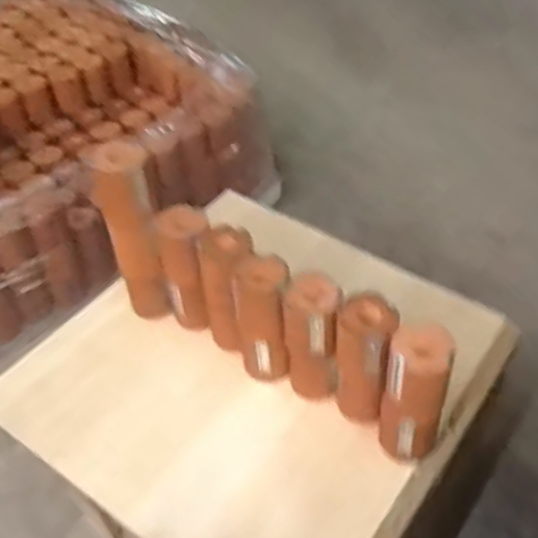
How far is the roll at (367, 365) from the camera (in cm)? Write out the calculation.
Opposite edges: (375, 292), (347, 417)
True span: about 17.6 cm
Span in pixels = sqrt((375 - 347)^2 + (417 - 292)^2) = 128 px
Focal length: about 640 px
Distance = focal length * true span / span in pixels = 640 * 17.6 / 128 = 88.0 cm
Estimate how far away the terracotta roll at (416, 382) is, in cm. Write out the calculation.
Opposite edges: (427, 322), (406, 461)
True span: about 18.2 cm
Span in pixels = sqrt((427 - 406)^2 + (461 - 322)^2) = 141 px
Distance = focal length * true span / span in pixels = 640 * 18.2 / 141 = 82.6 cm
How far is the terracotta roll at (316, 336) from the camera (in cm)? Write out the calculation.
Opposite edges: (315, 272), (306, 399)
True span: about 17.8 cm
Span in pixels = sqrt((315 - 306)^2 + (399 - 272)^2) = 127 px
Distance = focal length * true span / span in pixels = 640 * 17.8 / 127 = 89.7 cm
